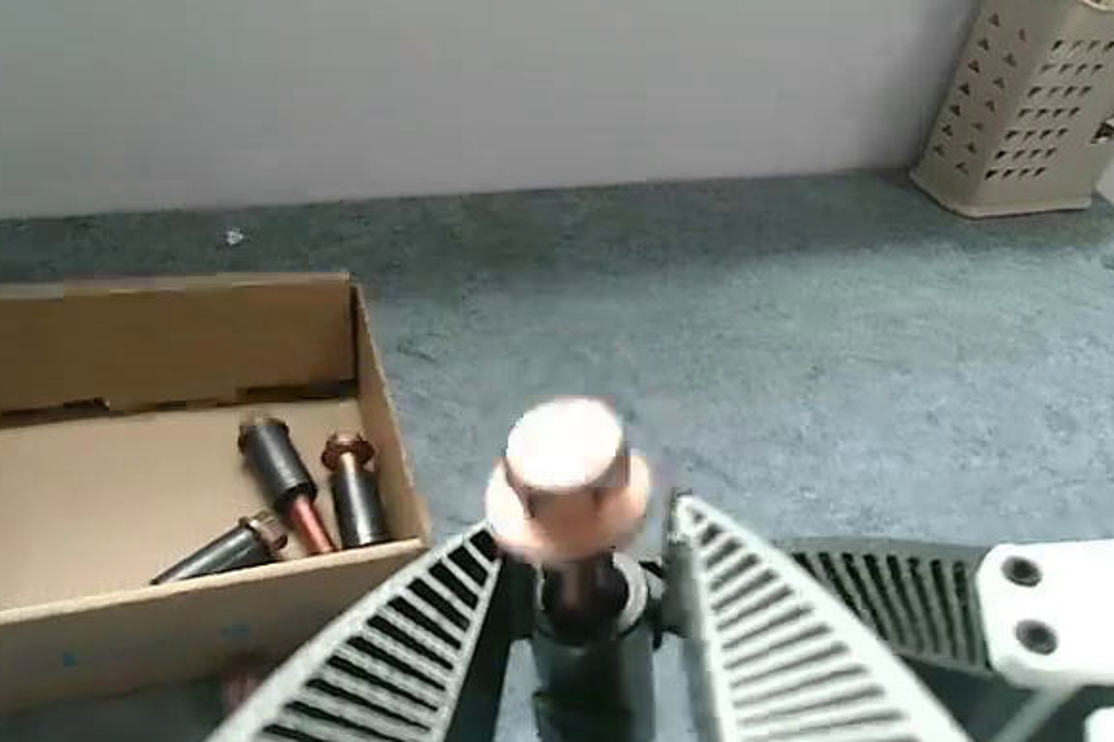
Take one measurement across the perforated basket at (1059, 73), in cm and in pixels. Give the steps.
True span ≈ 15.1 cm
Opposite edges: (1007, 213), (1091, 3)
Span in pixels = sqrt((1091 - 1007)^2 + (213 - 3)^2) = 226 px
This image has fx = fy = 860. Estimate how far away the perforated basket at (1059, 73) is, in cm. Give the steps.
Distance = focal length * true span / span in pixels = 860 * 15.1 / 226 = 57.5 cm
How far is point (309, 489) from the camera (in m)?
0.33
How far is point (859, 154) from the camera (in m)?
0.66
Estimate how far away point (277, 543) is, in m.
0.31
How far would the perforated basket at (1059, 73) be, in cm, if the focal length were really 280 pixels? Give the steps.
Distance = focal length * true span / span in pixels = 280 * 15.1 / 226 = 18.7 cm
